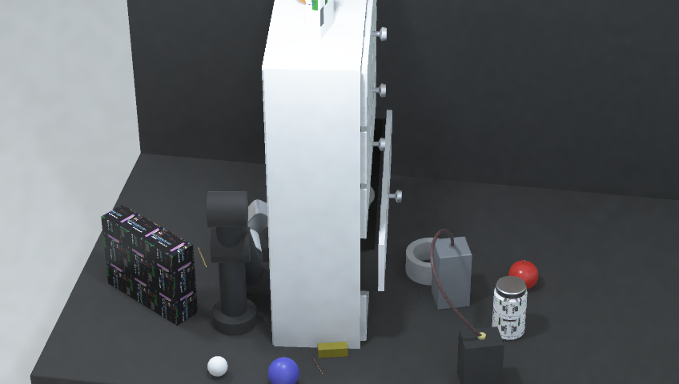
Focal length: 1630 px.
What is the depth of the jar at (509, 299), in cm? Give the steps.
Real span: about 13.1 cm
Endpoints: (507, 339), (511, 276)
Span in the image = sqrt((511 - 507)^2 + (339 - 276)^2) = 63 px
Depth = focal length * real span / span in the image = 1630 * 13.1 / 63 = 338.9 cm
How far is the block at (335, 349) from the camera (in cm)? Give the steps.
Real span: about 5.9 cm
Endpoints: (317, 350), (347, 349)
Span in the image = sqrt((347 - 317)^2 + (350 - 349)^2) = 30 px
Depth = focal length * real span / span in the image = 1630 * 5.9 / 30 = 320.6 cm
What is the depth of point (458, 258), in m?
3.318
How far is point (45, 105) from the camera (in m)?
5.270
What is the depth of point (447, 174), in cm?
382.3
